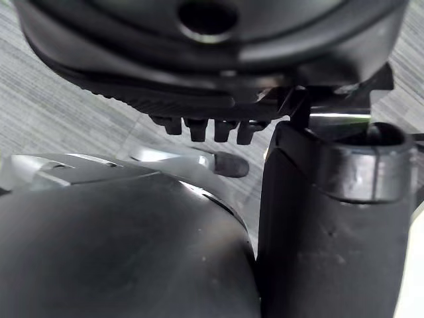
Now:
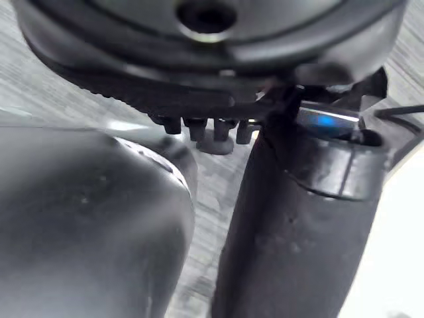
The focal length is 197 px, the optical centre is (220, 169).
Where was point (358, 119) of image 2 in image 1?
moved
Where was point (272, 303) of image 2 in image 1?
out of view
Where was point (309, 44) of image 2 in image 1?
on the gripper
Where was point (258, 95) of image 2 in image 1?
on the gripper
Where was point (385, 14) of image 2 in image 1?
on the gripper
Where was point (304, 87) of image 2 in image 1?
on the gripper
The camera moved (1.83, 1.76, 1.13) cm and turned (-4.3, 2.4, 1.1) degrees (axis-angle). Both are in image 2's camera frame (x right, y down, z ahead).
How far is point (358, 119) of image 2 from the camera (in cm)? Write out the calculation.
Same point in image 1: it moved, so can't triangulate
Estimated depth ≈ 5.1 cm
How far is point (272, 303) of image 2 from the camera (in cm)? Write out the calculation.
Same point in image 1: out of view, so can't triangulate
Estimated depth ≈ 5.1 cm
